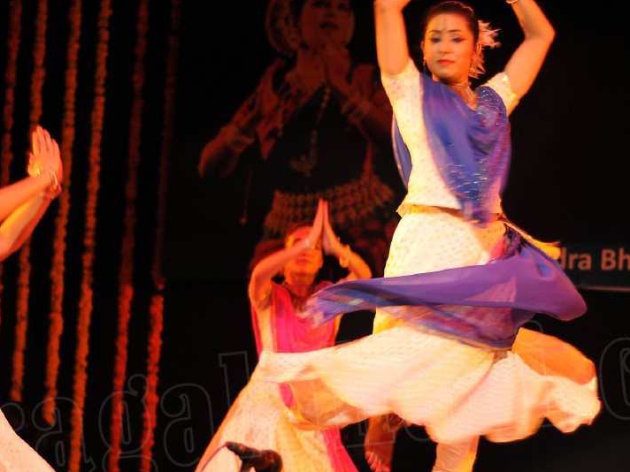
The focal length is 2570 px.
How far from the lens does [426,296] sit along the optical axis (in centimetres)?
836

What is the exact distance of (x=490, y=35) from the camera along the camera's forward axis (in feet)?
32.2

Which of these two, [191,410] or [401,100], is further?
[191,410]

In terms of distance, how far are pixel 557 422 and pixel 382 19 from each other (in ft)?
5.03

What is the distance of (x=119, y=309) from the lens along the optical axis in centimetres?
1108

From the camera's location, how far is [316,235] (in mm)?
10083

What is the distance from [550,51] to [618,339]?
116cm

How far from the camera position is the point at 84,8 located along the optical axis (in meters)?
11.3

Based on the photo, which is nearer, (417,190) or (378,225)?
(417,190)

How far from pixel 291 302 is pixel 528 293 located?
6.56ft

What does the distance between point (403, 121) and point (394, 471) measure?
6.48 feet

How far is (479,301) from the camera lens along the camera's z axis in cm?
838

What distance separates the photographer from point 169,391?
1092 cm

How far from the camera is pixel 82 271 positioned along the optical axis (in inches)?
442

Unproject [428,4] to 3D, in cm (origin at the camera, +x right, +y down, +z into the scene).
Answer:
(46, -93, 1033)

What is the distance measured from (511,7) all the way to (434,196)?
1.71 m

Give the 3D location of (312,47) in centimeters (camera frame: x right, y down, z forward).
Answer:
(-1, -79, 1074)

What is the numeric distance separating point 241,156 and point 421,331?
99.1 inches

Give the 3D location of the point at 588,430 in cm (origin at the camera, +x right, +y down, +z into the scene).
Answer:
(107, 76, 1001)

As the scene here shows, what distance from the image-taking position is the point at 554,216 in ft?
32.7

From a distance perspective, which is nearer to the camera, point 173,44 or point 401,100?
point 401,100
